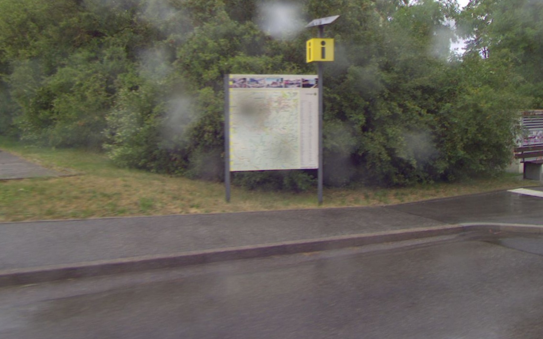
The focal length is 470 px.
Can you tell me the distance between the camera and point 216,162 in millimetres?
9262

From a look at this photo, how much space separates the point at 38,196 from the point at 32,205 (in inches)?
14.0

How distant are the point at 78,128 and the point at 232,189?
615cm

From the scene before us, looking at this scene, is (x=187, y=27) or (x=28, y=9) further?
(x=28, y=9)

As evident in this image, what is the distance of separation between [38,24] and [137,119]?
9.72 metres

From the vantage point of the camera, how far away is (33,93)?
49.3ft

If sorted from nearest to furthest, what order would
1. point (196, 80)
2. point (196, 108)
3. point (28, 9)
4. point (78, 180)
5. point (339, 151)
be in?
1. point (78, 180)
2. point (196, 108)
3. point (339, 151)
4. point (196, 80)
5. point (28, 9)

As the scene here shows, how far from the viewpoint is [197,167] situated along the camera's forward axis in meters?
9.07

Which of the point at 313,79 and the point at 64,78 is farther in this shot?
the point at 64,78

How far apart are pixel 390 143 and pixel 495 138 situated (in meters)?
2.72

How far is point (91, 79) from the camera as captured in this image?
1231 centimetres

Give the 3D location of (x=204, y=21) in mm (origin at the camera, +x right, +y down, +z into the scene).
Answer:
(-1508, -3224, 10428)

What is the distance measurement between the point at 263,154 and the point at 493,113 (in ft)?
17.4

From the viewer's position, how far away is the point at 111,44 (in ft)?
41.9

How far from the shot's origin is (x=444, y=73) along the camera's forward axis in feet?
35.1

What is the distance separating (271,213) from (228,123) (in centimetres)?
160

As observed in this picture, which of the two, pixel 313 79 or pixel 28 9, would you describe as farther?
pixel 28 9

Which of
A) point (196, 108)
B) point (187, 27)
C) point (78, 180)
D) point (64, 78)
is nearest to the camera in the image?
point (78, 180)

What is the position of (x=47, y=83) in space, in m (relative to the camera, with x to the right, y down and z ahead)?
(-6.31, -2.32, 12.88)

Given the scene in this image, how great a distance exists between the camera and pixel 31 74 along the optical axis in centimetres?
1473

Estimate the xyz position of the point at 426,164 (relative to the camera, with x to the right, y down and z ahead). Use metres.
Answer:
(3.47, -0.12, 10.76)

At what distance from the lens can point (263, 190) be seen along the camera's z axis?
8837 mm

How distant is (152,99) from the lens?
973 cm
